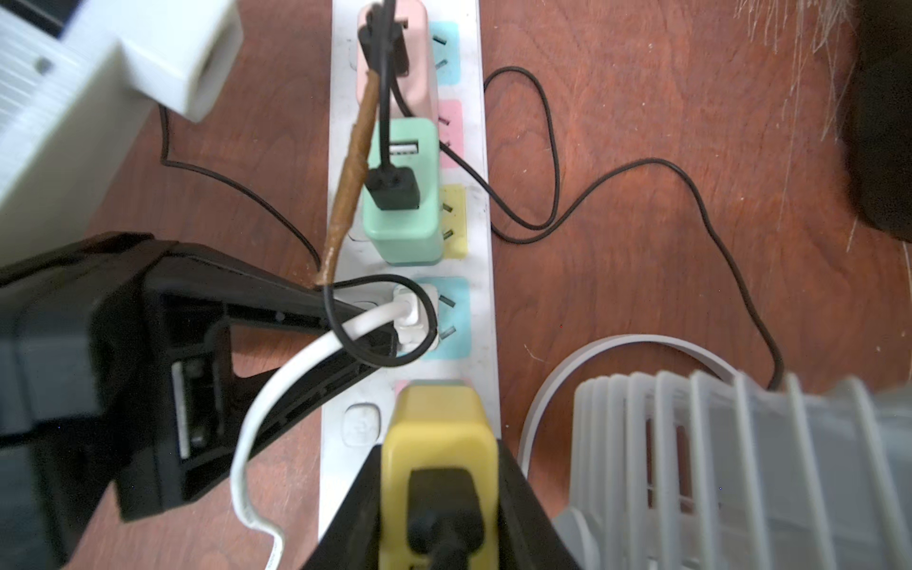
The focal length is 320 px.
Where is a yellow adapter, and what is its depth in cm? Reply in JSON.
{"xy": [438, 452], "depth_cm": 7.1}
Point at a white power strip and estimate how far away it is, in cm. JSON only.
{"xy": [463, 359], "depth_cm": 13.9}
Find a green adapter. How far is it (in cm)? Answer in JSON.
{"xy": [403, 232], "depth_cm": 10.0}
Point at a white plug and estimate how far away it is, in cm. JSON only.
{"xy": [410, 325], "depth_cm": 12.3}
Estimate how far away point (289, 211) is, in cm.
18.1
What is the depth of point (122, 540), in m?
0.15
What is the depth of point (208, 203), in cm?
18.2
